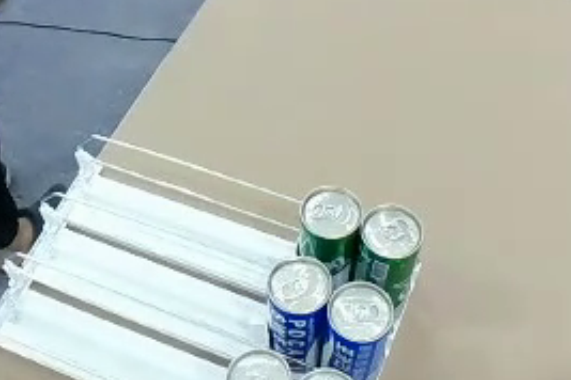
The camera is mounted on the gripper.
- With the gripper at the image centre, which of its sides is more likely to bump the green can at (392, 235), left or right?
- right
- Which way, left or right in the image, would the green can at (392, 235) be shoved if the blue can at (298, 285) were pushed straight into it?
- right
